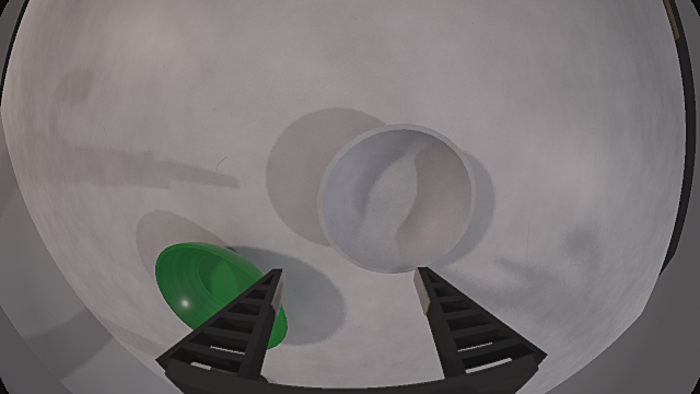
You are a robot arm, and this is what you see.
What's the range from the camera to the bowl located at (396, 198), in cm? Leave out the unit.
15.7
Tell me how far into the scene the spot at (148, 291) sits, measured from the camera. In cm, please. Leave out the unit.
21.0
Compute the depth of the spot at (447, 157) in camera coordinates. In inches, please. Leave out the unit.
5.2
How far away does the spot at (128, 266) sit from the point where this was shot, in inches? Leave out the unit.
7.8
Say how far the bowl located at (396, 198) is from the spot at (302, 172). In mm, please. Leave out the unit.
63
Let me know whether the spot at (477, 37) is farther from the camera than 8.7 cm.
yes
